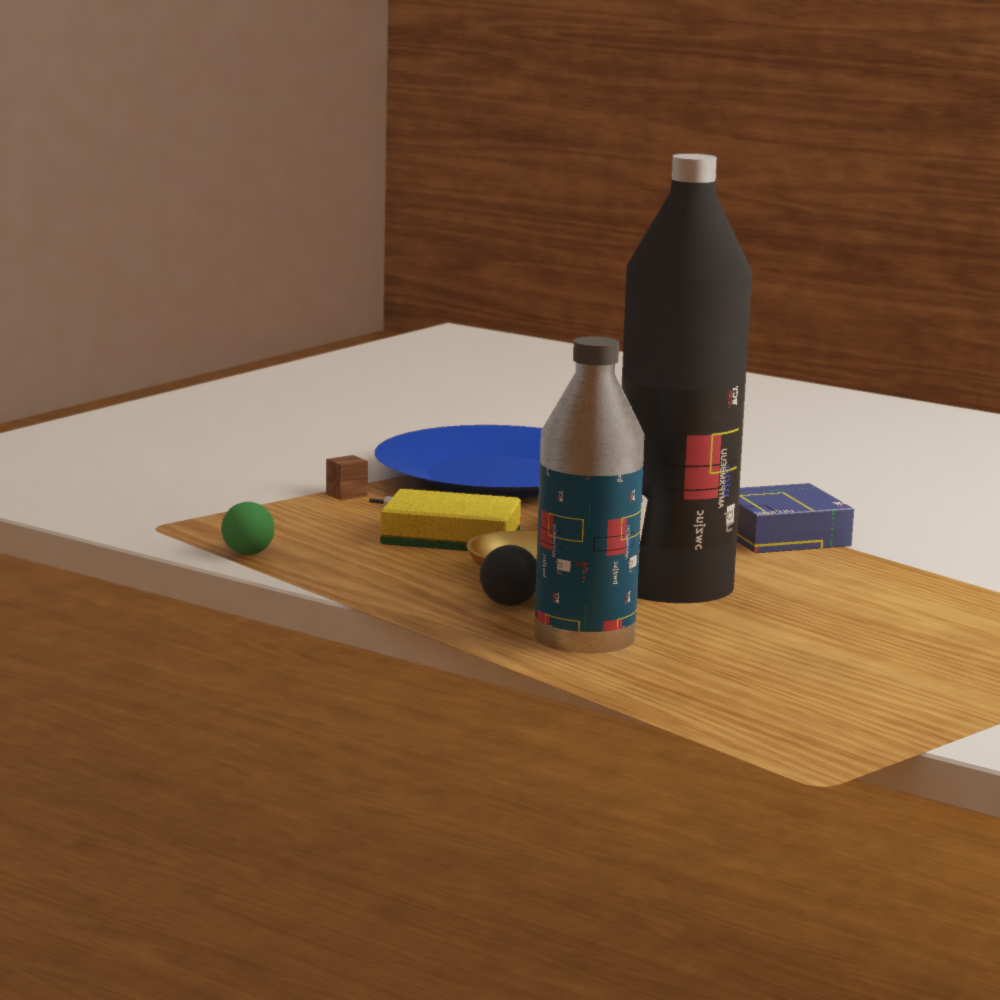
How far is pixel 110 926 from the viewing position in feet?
8.506

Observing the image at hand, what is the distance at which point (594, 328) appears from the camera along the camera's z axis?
17.907 ft

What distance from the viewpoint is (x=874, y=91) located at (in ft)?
16.200

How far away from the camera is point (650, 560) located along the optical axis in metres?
1.665

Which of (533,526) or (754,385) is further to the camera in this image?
(754,385)

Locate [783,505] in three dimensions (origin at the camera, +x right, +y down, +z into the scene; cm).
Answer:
(21.9, 0.4, 181.2)

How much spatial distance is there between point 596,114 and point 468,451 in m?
3.404

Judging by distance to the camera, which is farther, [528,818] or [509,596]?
[528,818]

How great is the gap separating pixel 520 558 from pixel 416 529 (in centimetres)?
16.6

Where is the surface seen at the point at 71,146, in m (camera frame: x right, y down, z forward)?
(-0.878, -0.724, 4.813)

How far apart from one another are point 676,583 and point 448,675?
1.764 meters

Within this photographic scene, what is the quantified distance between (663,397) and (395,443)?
436 mm

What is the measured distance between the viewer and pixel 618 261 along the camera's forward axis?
538.3cm

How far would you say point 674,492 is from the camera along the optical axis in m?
1.647

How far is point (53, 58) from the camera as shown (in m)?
4.728

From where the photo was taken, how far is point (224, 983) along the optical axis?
97.28 inches

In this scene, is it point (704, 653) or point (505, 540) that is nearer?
point (704, 653)

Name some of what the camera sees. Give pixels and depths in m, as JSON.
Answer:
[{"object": "block", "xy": [346, 477], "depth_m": 1.903}]
